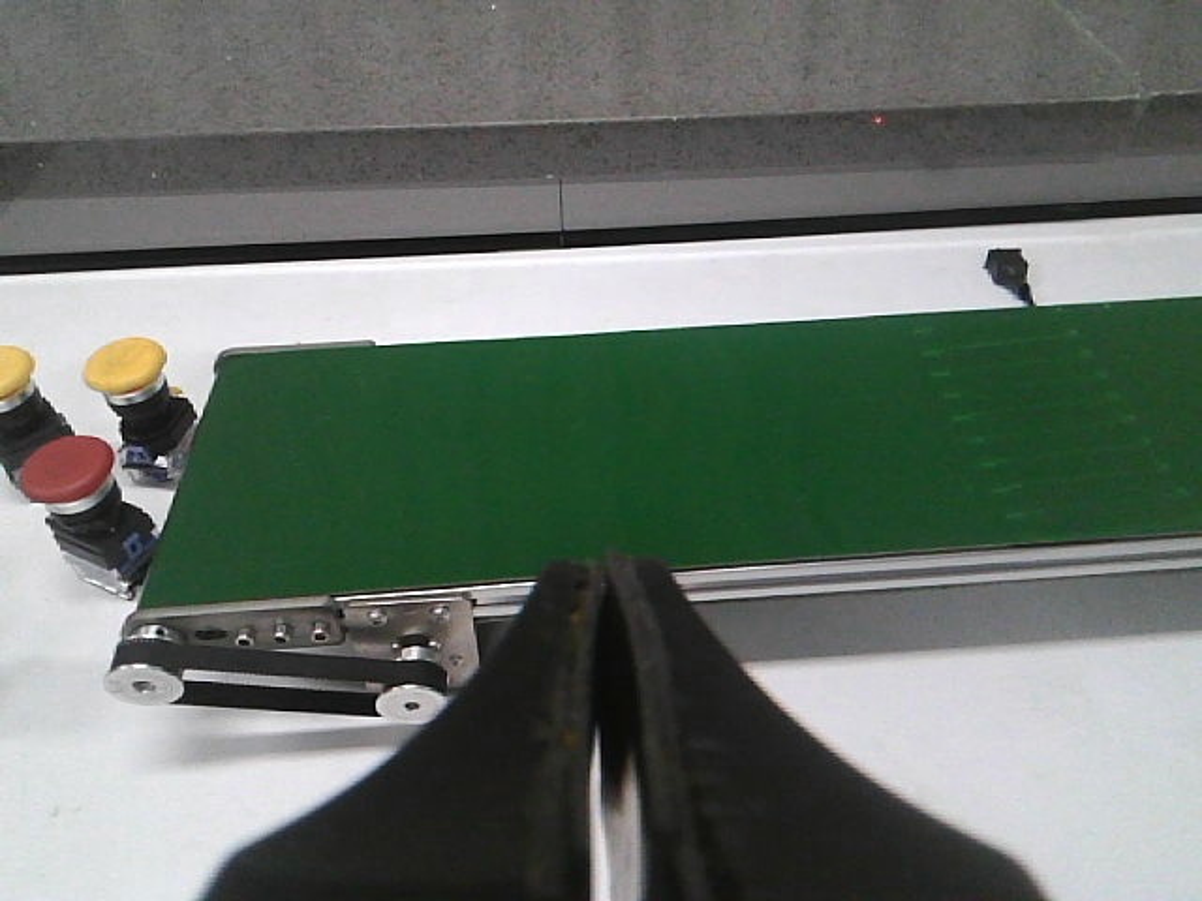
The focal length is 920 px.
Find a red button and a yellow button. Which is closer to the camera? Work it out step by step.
Red button: at (68, 468), depth ≈ 40.1 cm
Yellow button: at (126, 365), depth ≈ 45.2 cm
Comparison: 40.1 < 45.2
Closer to the camera: red button
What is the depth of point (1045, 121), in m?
0.60
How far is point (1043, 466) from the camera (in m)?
0.40
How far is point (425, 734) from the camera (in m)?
0.07
